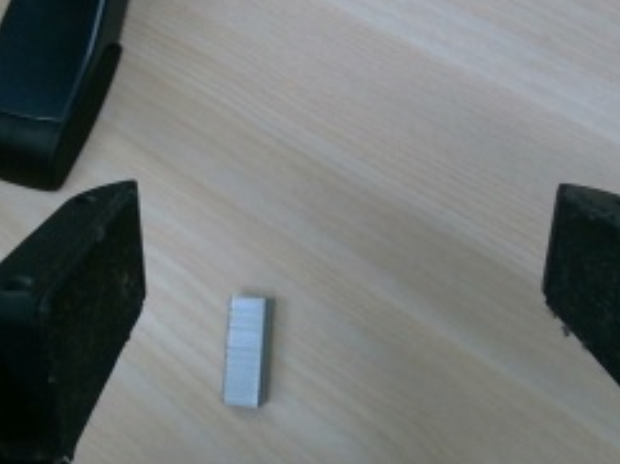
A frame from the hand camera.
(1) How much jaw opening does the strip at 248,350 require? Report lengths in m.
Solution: I'd put it at 0.014 m.
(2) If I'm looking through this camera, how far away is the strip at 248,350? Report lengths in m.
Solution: The camera is 0.177 m from the strip at 248,350.
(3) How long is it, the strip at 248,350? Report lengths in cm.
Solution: 3.5 cm, roughly.
